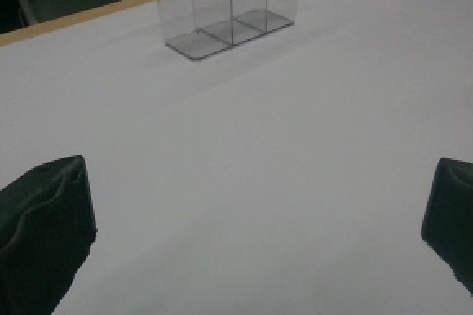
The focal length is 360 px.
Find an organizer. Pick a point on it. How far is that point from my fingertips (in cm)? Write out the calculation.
Where the fingertips would meet: at (248, 170), depth ≈ 10.8 cm
Organizer: at (212, 18), depth ≈ 30.4 cm
Ahead = object depth - fingertip depth = 30.4 - 10.8 = 19.6 cm
Right of the fingertips ≈ -2.2 cm
Down from the fingertips ≈ -14.0 cm
Distance = sqrt(ahead^2 + right^2 + down^2) = sqrt(19.6^2 + (-2.2)^2 + (-14.0)^2) = 24.2 cm
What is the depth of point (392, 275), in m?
0.16
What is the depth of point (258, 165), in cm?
21.4
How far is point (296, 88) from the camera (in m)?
0.28
